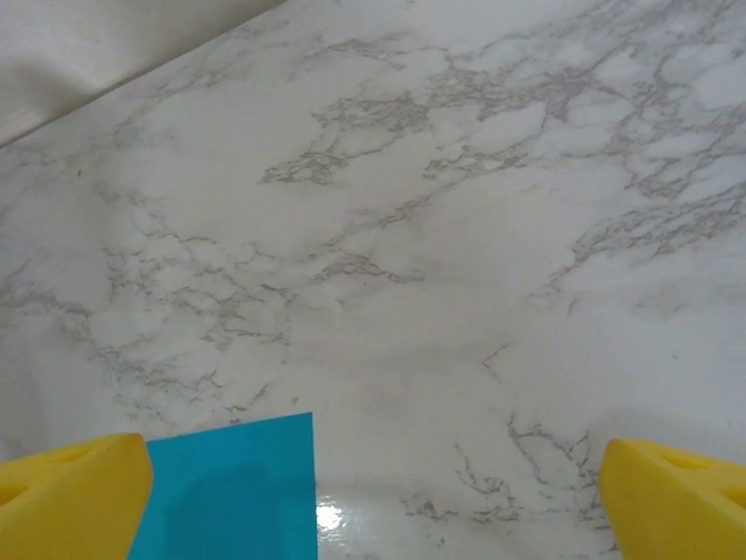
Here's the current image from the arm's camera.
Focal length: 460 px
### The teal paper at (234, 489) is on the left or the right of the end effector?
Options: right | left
left

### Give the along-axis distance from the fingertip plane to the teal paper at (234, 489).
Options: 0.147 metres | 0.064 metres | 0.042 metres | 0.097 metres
0.097 metres

